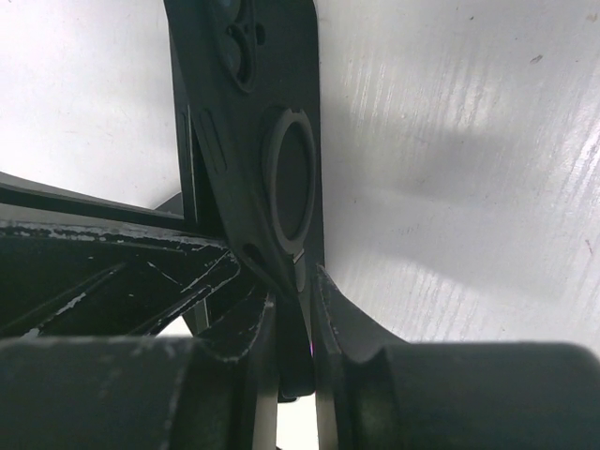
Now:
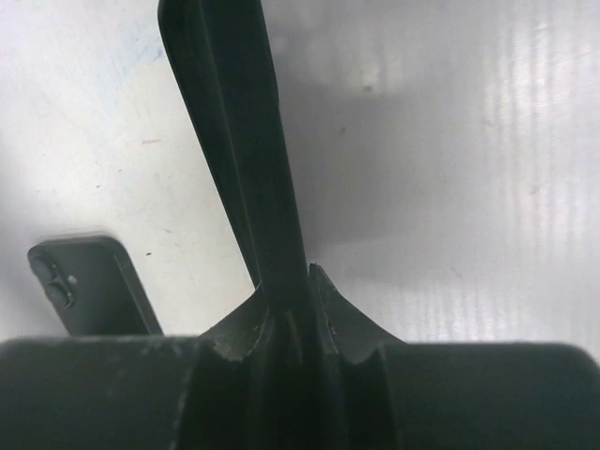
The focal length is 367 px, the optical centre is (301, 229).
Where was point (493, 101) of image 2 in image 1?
out of view
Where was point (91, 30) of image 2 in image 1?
out of view
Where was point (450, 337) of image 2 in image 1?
[545, 314]
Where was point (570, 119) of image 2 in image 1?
out of view
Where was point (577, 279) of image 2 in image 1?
out of view
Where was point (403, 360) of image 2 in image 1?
on the gripper
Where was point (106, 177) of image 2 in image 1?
hidden
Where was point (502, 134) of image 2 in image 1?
out of view
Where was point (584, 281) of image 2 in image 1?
out of view
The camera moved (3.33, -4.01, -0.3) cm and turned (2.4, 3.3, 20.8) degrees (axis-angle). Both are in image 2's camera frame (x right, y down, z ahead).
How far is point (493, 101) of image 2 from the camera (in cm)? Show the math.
Match in image 1: out of view, so can't triangulate
Depth ~ 11.2 cm
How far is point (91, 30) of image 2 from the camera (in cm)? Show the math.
Match in image 1: out of view, so can't triangulate
Depth ~ 14.4 cm
